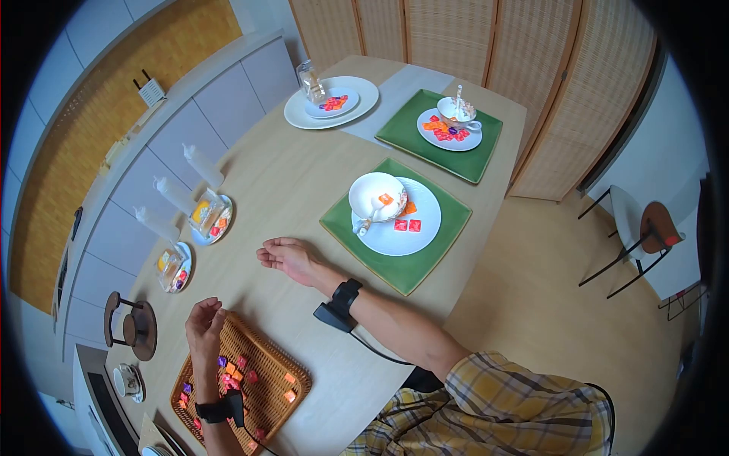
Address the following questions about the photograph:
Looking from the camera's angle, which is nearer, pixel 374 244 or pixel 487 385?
pixel 487 385

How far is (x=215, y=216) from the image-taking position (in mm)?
527

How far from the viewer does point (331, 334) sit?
402mm

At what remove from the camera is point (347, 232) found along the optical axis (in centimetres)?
45.9

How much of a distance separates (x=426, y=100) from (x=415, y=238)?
460mm

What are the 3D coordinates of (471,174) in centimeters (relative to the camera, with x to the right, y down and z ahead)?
(25.6, -13.1, 47.9)

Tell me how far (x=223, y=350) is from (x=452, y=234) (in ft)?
1.761

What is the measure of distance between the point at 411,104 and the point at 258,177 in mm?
484

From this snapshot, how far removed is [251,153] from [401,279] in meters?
0.550

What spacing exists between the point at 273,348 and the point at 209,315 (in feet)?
0.459

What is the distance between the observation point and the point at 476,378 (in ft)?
0.719

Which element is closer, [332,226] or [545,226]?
[332,226]

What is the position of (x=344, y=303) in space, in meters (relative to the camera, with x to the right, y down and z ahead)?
(-0.025, 0.117, 0.373)

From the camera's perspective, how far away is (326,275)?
1.268ft

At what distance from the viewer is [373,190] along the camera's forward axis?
456 millimetres

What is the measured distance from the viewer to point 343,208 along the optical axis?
1.564 feet

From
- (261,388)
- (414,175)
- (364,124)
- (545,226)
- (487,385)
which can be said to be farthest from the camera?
(545,226)

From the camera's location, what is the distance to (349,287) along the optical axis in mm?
371

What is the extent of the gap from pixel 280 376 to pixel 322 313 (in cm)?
16.4

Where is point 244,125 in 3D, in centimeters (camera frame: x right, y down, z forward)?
(-95.4, -89.2, 162.9)

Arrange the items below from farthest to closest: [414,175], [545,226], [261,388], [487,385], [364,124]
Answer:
[545,226], [364,124], [414,175], [261,388], [487,385]

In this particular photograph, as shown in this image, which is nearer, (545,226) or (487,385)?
(487,385)

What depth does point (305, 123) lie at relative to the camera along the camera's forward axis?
24.63 inches
